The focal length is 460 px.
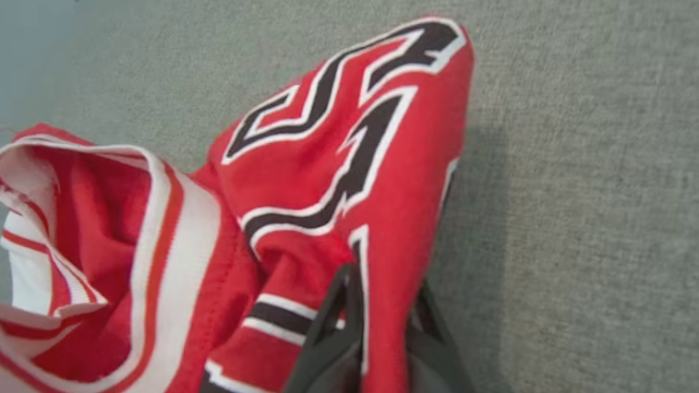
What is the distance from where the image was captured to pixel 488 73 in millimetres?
146

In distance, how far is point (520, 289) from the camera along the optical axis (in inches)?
4.43

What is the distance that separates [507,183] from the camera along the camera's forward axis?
12.6 centimetres

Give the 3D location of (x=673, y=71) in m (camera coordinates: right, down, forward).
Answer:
(0.085, -0.033, 0.117)

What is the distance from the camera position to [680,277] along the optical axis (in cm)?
9.7

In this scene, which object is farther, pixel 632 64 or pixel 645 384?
pixel 632 64

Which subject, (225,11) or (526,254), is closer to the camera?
(526,254)

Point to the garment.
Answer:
[139,295]

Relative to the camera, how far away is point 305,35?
0.21 meters

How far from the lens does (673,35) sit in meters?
0.12

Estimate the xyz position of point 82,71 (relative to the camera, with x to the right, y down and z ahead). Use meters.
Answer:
(-0.194, -0.091, 0.342)

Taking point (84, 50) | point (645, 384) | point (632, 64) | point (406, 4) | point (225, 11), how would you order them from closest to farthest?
1. point (645, 384)
2. point (632, 64)
3. point (406, 4)
4. point (225, 11)
5. point (84, 50)

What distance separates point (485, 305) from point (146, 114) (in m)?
0.21

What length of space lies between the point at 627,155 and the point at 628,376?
0.05 m

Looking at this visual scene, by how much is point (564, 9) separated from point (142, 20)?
279 mm

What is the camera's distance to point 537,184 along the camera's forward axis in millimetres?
122

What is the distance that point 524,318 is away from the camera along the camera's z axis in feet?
0.36

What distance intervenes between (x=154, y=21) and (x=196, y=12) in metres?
0.05
